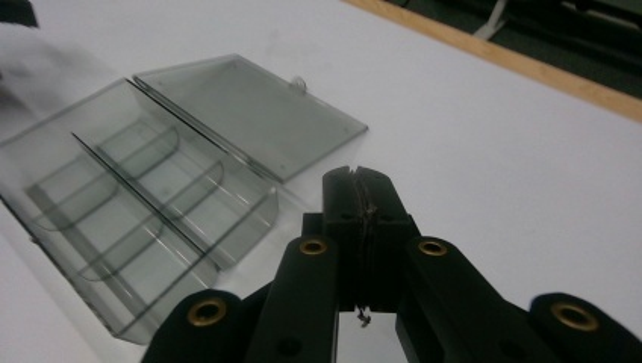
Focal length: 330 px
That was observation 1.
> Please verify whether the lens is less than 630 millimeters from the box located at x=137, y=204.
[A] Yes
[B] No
A
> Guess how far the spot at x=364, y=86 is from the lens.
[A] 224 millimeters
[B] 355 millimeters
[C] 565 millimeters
B
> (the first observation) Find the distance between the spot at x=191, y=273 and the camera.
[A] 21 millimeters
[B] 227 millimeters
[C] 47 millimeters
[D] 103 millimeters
B
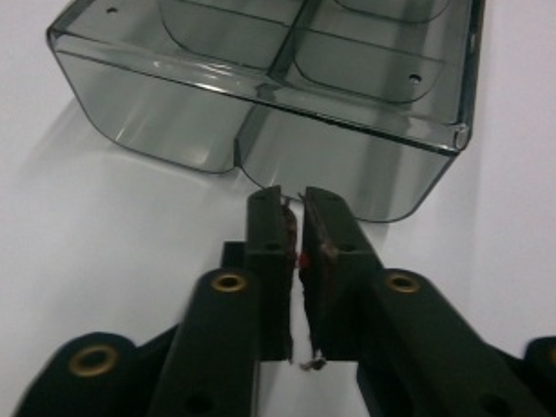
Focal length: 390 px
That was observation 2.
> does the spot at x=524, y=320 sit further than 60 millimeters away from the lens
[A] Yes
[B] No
A
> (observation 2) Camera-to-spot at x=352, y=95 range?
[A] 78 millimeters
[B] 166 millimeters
B
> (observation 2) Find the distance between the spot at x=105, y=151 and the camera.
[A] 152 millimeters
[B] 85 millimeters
A
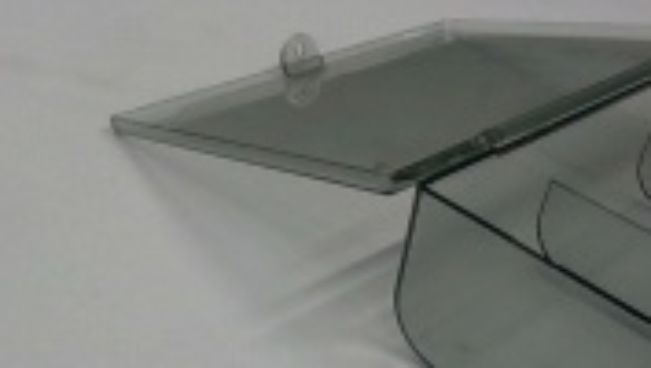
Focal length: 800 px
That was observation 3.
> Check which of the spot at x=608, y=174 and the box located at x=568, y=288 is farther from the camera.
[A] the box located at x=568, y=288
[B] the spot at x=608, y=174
B
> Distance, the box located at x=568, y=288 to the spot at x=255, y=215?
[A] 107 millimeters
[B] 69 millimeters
A
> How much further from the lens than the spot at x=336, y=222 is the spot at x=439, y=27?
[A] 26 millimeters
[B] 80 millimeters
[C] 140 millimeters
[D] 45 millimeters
C
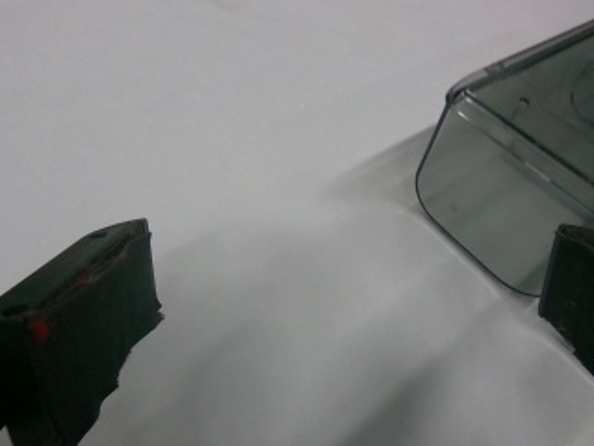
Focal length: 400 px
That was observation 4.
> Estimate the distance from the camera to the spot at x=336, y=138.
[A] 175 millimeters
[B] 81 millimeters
A
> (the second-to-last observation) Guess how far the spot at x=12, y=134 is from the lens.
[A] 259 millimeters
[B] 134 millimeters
A
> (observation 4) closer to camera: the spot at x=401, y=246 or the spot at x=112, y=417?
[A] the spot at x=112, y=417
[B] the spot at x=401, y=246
A
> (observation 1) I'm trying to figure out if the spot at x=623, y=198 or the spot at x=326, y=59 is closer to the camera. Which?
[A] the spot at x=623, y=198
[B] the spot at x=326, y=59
A
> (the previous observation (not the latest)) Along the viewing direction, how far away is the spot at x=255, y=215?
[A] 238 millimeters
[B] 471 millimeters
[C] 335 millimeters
A
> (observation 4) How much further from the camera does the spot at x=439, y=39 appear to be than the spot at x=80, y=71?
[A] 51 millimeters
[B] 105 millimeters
A
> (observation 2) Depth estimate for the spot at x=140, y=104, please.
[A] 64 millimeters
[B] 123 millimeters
B
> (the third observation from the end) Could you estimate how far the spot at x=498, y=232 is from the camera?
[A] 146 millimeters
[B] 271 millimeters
A
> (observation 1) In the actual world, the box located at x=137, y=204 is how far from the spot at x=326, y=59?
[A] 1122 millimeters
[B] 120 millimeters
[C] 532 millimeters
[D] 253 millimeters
D
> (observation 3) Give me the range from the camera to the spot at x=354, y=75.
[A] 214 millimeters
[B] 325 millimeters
B
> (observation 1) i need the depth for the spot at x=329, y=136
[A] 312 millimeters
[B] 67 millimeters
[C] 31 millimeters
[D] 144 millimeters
A
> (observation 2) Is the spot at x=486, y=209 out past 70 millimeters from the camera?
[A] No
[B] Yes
B
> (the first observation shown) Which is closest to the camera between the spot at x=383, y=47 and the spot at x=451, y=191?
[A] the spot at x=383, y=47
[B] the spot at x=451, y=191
B
